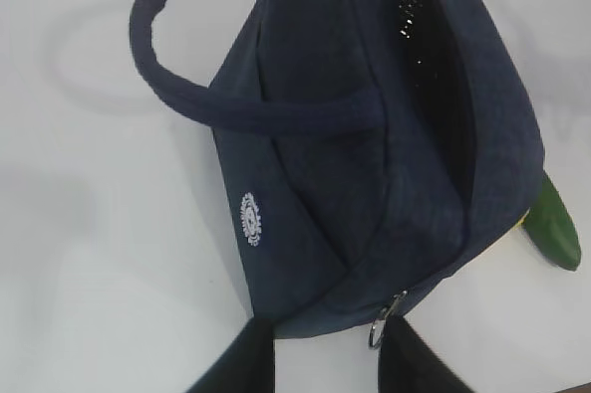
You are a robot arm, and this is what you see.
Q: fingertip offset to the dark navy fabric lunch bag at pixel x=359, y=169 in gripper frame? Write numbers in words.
one centimetre right, two centimetres up and eleven centimetres forward
